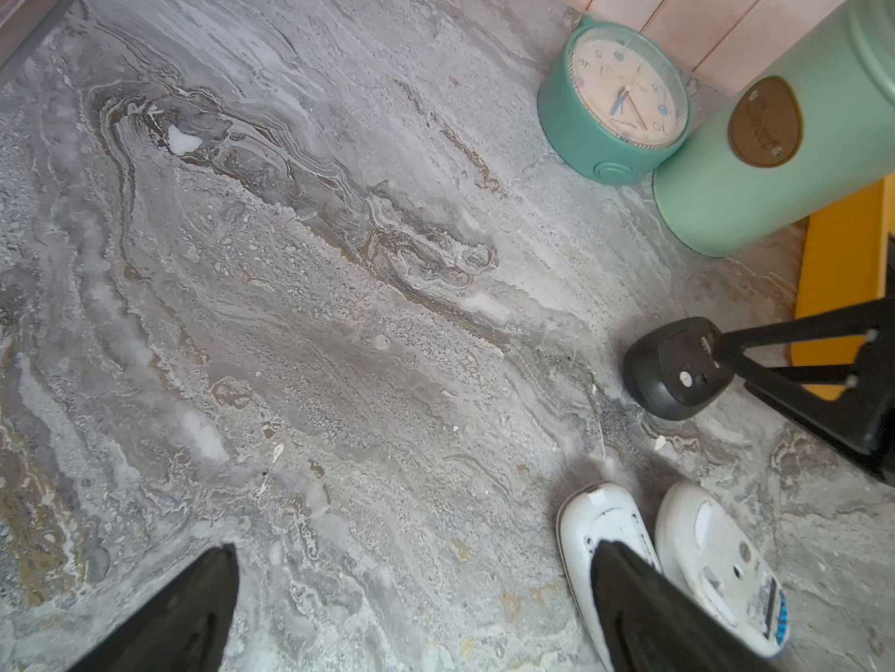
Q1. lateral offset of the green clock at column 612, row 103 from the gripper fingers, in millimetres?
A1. 157 millimetres right

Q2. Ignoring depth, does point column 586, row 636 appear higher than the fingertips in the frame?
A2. no

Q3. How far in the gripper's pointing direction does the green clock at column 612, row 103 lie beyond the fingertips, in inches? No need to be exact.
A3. ~11 inches

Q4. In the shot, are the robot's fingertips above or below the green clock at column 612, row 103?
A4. below

